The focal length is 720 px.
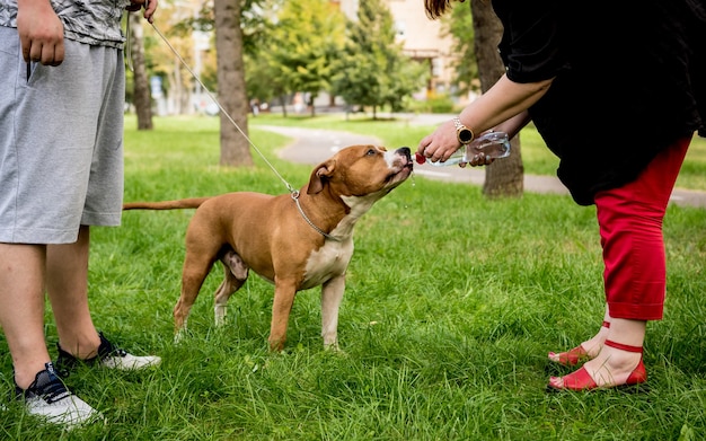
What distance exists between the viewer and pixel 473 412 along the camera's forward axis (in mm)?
2602

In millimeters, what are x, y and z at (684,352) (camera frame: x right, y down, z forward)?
(1429, 570, 3111)

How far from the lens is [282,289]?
137 inches

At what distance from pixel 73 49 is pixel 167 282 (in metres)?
2.43

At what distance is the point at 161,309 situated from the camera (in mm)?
4223

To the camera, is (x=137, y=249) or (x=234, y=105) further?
(x=234, y=105)

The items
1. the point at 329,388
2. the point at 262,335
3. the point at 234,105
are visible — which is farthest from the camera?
the point at 234,105

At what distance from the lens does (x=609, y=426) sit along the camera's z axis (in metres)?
2.56

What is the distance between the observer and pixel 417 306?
162 inches

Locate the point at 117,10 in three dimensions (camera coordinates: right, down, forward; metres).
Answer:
(-0.95, -0.85, 2.92)

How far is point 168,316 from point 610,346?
7.92ft

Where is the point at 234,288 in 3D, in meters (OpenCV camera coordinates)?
(-0.67, 0.38, 4.07)

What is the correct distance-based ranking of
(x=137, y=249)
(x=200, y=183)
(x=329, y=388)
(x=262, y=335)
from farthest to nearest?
(x=200, y=183) > (x=137, y=249) > (x=262, y=335) > (x=329, y=388)

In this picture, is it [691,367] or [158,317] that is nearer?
[691,367]

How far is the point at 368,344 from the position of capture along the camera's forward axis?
336cm

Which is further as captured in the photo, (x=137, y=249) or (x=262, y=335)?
(x=137, y=249)

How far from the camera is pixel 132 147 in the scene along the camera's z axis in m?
18.4

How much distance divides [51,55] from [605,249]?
215cm

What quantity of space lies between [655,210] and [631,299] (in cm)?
35

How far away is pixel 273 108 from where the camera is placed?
248 feet

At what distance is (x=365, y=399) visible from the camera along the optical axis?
2766mm

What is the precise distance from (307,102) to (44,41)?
54.4 meters

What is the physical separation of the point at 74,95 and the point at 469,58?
35246 millimetres
